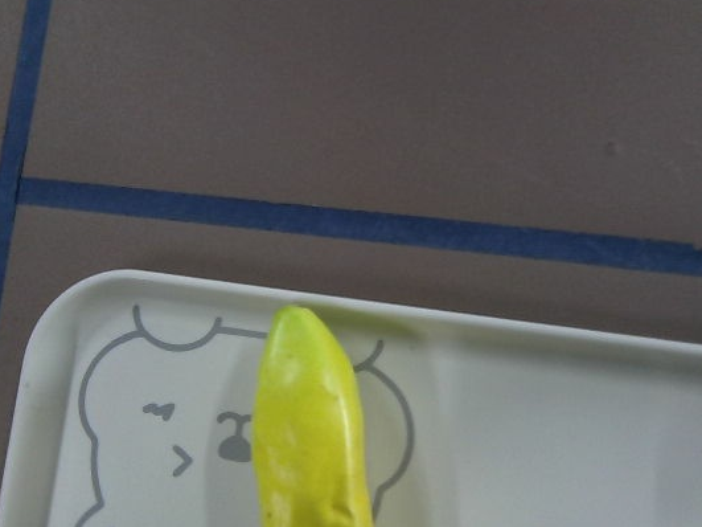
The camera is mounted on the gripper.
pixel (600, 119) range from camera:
7.9 inches
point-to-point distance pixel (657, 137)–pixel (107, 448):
8.1 inches
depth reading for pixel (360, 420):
6.8 inches
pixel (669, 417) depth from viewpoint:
7.3 inches
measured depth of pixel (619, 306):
7.6 inches
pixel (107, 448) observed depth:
8.0 inches
